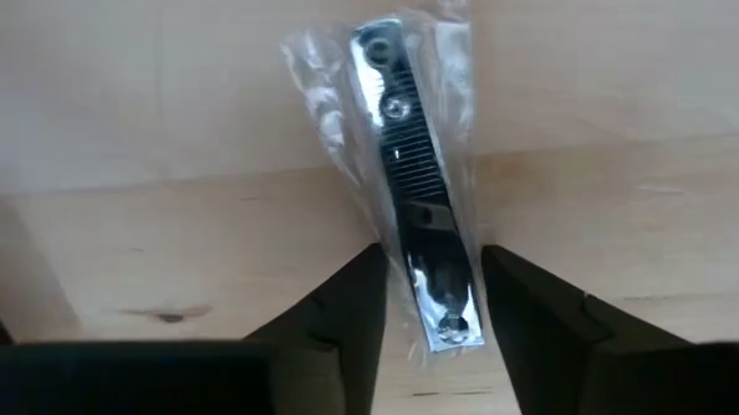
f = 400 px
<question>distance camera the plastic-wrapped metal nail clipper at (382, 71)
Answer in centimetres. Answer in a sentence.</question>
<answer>The scene depth at the plastic-wrapped metal nail clipper is 8.5 centimetres.</answer>
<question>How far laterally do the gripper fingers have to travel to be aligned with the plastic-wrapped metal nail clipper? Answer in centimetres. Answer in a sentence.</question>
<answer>Laterally, the plastic-wrapped metal nail clipper lies away from the gripper tips by 1.4 centimetres to the left.</answer>
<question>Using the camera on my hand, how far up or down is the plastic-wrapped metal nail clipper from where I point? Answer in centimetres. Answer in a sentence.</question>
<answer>In the wrist view, the vertical jog that puts the tool tip in line with the plastic-wrapped metal nail clipper is 5.1 centimetres up.</answer>
